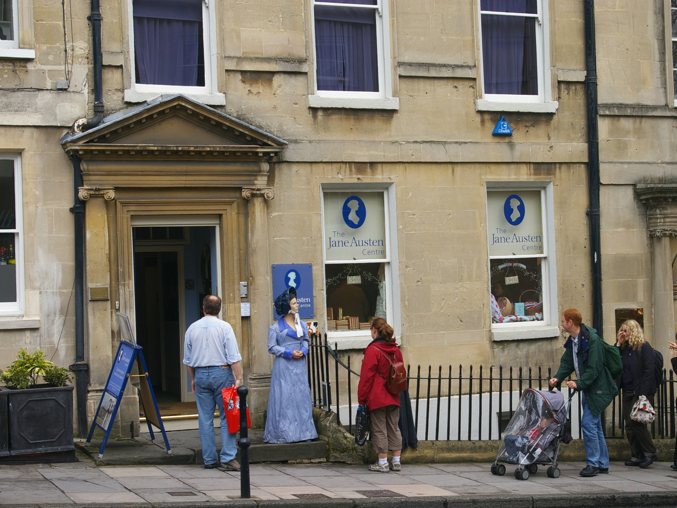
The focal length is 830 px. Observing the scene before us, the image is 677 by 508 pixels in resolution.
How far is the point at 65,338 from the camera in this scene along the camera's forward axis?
1031 cm

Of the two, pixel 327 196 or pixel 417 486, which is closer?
pixel 417 486

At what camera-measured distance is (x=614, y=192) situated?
12.8 metres

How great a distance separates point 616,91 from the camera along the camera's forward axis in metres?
12.9

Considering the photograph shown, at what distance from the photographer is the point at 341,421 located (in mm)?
11477

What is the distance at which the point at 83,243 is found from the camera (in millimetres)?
10359

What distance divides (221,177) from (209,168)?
7.3 inches

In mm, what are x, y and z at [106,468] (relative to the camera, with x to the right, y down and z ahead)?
(-2430, 2239, 8674)

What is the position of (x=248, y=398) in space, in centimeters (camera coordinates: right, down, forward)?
(-120, 192, 1101)

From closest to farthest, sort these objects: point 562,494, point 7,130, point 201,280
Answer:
point 562,494
point 7,130
point 201,280

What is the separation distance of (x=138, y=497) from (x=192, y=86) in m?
6.02

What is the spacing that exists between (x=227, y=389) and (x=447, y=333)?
4.38m

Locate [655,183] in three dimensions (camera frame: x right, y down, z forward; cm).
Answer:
(501, -112, 1297)

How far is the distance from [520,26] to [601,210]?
313 cm

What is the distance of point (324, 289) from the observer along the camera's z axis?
11.5m

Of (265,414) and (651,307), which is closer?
(265,414)

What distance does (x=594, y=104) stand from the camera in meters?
12.7

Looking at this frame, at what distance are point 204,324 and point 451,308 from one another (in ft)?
14.8

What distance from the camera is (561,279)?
496 inches

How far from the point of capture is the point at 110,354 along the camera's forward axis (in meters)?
10.4

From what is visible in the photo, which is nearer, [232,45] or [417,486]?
[417,486]

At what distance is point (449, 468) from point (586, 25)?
7.33 meters

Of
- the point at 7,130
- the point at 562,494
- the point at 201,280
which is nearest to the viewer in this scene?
the point at 562,494
